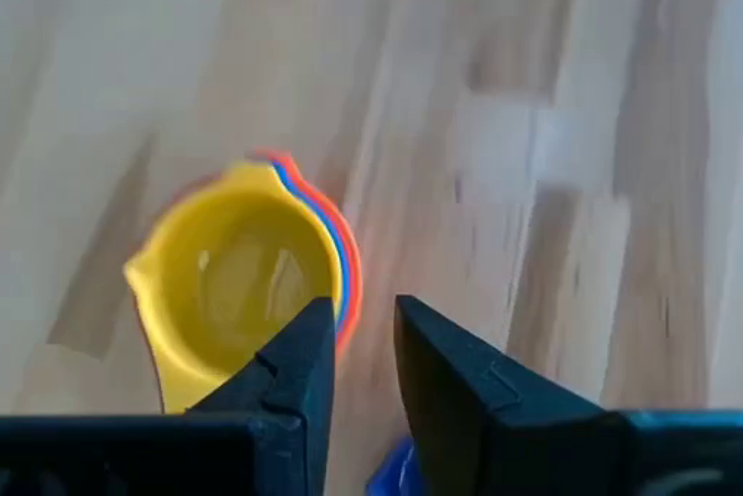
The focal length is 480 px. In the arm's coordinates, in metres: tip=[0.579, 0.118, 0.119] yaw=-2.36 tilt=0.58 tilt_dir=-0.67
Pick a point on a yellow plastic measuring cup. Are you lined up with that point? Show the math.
Yellow plastic measuring cup: at (234, 262)
Spot straight below the gripper: (366, 327)
Gap right in the image: about -0.056 m
Gap up in the image: about 0.026 m
Image right, in the arm's axes = (cos(yaw), sin(yaw)) = (cos(-2.36), sin(-2.36)) = (-0.710, -0.704)
Image up, in the arm's axes = (-sin(yaw), cos(yaw)) = (0.704, -0.710)
Move = gap right * image right + gap up * image up = -0.056 * (-0.710, -0.704) + 0.026 * (0.704, -0.710) = (0.058, 0.021) m
Goal = tip + move = (0.579, 0.118) + (0.058, 0.021) = (0.637, 0.139) m
Length of the move = sqrt(0.058^2 + 0.021^2) = 0.062 m
Lined up (within 0.02 m)? 0.062 >= 0.02, so no
